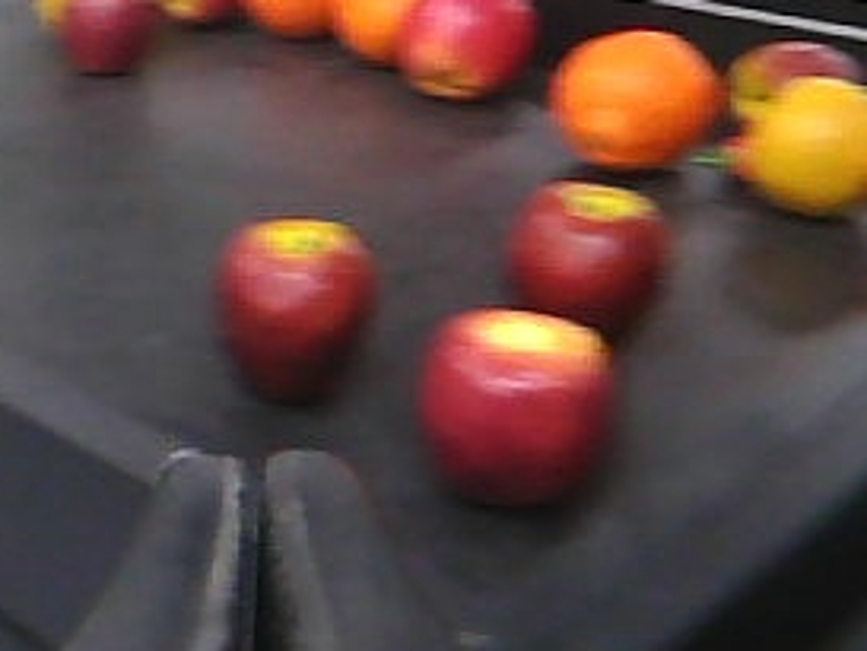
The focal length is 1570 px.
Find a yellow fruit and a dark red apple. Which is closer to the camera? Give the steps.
Yellow fruit: at (811, 147), depth ~ 89.8 cm
Dark red apple: at (585, 258), depth ~ 72.2 cm
Depths: 72.2 < 89.8
Answer: dark red apple
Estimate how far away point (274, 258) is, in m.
0.695
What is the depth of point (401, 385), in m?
0.737
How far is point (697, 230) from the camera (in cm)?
91.7
